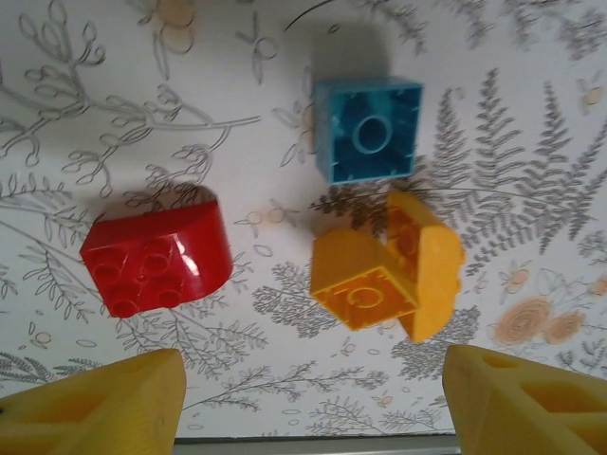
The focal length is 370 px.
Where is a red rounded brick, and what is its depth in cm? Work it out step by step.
Location: (156, 261)
Edges: (90, 275), (228, 243)
Apparent span = √((228 − 90)² + (275 − 243)²) = 142 px
Real span ≈ 4.9 cm
Depth = focal length × real span / apparent span = 370 × 4.9 / 142 = 12.8 cm
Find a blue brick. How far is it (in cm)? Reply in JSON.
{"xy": [367, 128], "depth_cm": 12.6}
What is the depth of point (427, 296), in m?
0.154
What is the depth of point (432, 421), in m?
0.271
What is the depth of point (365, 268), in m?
0.129
